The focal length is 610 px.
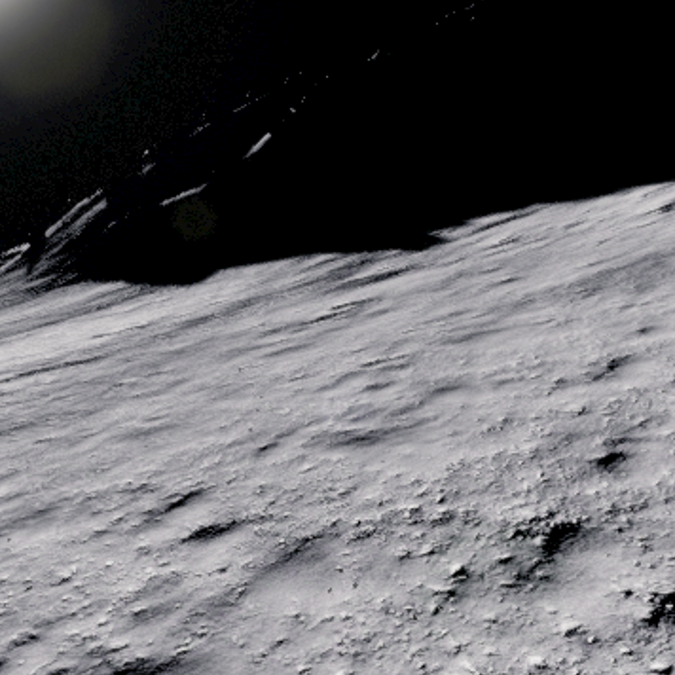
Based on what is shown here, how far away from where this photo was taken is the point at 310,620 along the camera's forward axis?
4.78 metres

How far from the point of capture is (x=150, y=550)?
623cm

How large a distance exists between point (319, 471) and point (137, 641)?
2.90 meters

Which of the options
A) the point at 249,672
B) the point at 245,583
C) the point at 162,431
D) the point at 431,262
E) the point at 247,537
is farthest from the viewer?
the point at 431,262

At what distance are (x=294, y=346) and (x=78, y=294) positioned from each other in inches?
1216

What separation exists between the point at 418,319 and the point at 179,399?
5422 millimetres

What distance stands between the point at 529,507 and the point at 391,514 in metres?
1.23

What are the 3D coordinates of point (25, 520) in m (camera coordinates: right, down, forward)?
(-4.08, 2.38, 7.58)

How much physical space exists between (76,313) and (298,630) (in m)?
30.8

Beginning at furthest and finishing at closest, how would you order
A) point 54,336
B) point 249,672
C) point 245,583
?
point 54,336 → point 245,583 → point 249,672

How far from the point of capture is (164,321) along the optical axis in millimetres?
21926

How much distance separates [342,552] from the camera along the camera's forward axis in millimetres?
5567

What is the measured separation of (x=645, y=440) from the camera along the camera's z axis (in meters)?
6.47

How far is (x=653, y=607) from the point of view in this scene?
172 inches

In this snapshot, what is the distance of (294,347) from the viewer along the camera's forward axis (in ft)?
44.6

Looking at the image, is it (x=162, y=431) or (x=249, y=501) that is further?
(x=162, y=431)

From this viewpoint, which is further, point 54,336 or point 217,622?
point 54,336

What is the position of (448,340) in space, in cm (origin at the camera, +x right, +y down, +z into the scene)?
(194, 3, 1149)

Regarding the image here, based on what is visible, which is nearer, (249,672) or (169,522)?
(249,672)

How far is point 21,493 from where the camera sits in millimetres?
8496

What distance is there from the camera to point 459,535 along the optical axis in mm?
5494

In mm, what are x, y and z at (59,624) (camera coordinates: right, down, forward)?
(-2492, 2552, 5282)

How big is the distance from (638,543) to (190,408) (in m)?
7.62
